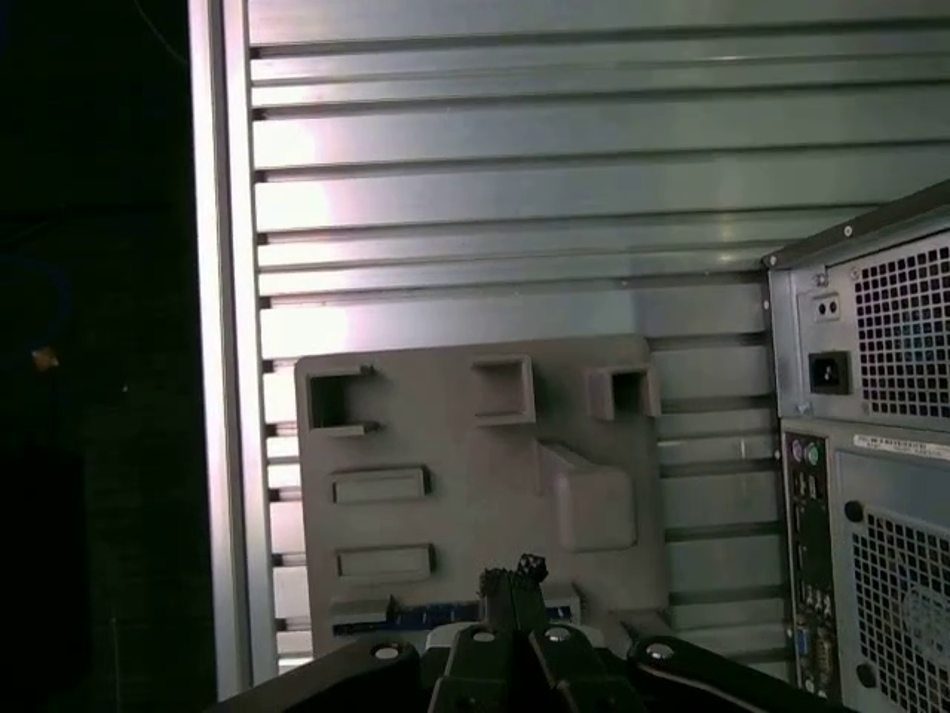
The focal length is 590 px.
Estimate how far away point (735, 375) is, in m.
0.369
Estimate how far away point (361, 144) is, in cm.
37.0
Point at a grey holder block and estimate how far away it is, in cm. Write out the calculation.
Location: (595, 504)
Endpoints: (554, 497), (632, 491)
Apparent size = sqrt((632 - 554)^2 + (497 - 491)^2) = 78 px
Actual size ≈ 2.9 cm
Distance = focal length * actual size / apparent size = 590 * 2.9 / 78 = 21.9 cm
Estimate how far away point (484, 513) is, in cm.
35.5
